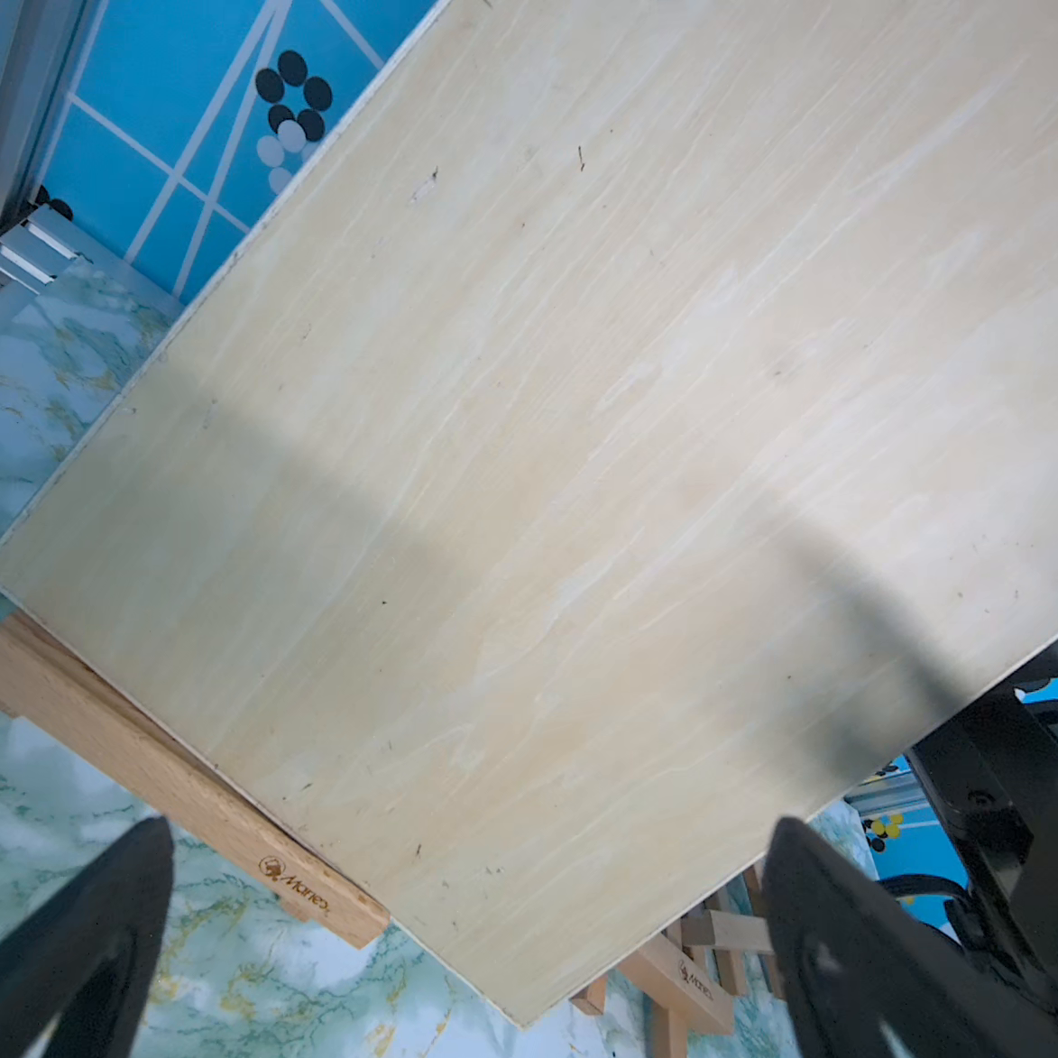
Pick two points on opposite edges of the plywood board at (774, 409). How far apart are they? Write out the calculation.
True size ~ 26.7 cm
Endpoints: (383, 79), (1047, 640)
Size in pixels = sqrt((1047 - 383)**2 + (640 - 79)**2) = 869 px
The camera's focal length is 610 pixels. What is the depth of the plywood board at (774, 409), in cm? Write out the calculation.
Distance from the camera = focal length * true size / size in pixels = 610 * 26.7 / 869 = 18.7 cm
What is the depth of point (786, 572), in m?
0.20
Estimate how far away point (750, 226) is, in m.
0.17
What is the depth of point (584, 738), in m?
0.22
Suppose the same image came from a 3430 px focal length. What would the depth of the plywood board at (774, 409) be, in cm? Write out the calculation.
Distance from the camera = focal length * true size / size in pixels = 3430 * 26.7 / 869 = 105.4 cm
